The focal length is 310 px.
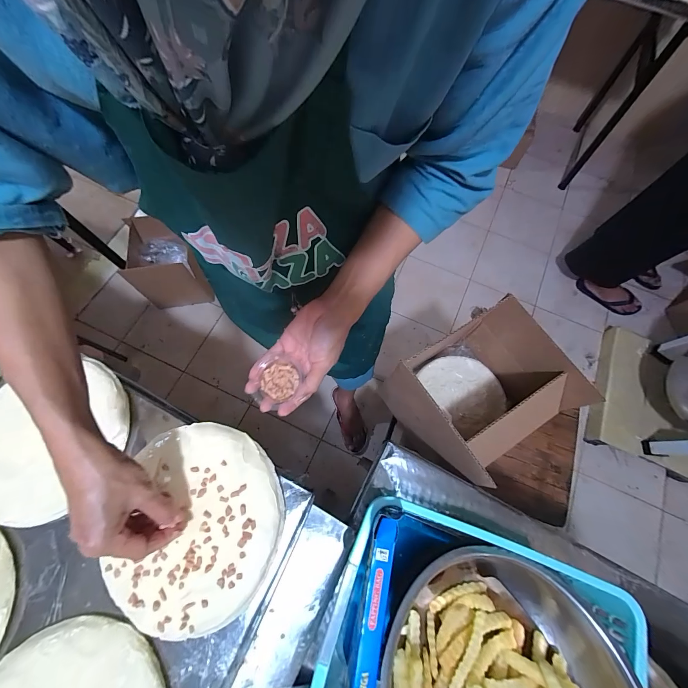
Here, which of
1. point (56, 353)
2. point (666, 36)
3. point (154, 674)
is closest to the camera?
point (56, 353)

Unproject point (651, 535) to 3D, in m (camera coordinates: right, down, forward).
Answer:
(1.023, 0.637, 1.016)

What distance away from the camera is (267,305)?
19.91 inches

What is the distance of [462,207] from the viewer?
1.140 feet

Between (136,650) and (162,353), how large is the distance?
103.5cm

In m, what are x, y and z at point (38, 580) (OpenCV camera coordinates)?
(-0.345, 0.267, 0.345)

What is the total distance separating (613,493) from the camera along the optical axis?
1.059 meters

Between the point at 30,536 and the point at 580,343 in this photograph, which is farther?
the point at 580,343

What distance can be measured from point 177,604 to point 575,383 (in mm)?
612

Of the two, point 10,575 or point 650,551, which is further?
point 650,551

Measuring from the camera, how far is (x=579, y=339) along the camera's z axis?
1.261 m

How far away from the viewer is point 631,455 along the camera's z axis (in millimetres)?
1051

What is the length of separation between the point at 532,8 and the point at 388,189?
0.174 meters

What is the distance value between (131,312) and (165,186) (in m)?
1.134

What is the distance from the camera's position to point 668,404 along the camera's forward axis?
99.4 centimetres

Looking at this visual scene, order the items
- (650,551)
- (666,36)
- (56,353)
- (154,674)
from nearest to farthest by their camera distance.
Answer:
1. (56,353)
2. (154,674)
3. (650,551)
4. (666,36)

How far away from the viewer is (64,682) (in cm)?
30.1

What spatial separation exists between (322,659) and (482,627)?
17.9 centimetres

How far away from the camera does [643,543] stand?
101.7 centimetres

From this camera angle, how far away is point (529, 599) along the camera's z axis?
0.364m

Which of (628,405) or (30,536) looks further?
(628,405)

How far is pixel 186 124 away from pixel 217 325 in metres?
1.178

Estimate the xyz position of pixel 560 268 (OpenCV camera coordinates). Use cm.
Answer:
(97.8, -34.0, 138.4)
